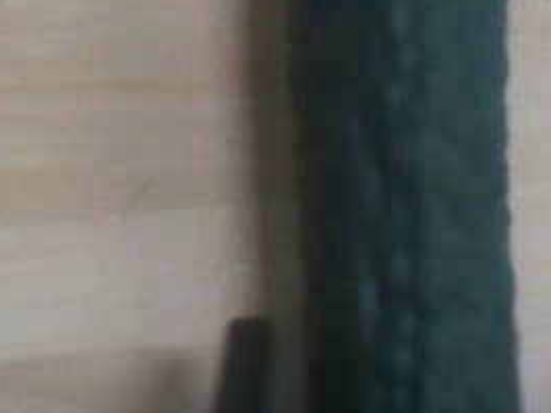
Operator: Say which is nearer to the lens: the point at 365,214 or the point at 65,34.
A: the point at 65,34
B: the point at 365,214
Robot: B
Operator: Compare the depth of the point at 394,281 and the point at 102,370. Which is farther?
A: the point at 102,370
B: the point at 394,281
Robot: A
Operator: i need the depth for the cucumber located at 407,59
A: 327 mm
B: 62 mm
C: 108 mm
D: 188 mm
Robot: D
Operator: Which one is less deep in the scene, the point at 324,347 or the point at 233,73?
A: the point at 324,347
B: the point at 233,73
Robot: A
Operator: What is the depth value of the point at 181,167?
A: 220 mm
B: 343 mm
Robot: A
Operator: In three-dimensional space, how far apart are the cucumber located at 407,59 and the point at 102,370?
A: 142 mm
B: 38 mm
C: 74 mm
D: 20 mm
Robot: C
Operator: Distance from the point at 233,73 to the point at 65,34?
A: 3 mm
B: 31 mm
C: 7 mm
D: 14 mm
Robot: B
